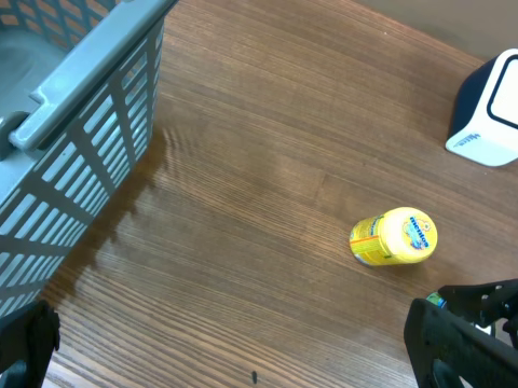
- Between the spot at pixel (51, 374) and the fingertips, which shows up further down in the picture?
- the spot at pixel (51, 374)
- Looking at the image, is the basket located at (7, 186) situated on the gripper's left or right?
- left
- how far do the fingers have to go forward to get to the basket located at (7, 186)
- 50 millimeters
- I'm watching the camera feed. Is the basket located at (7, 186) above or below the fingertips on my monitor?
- above
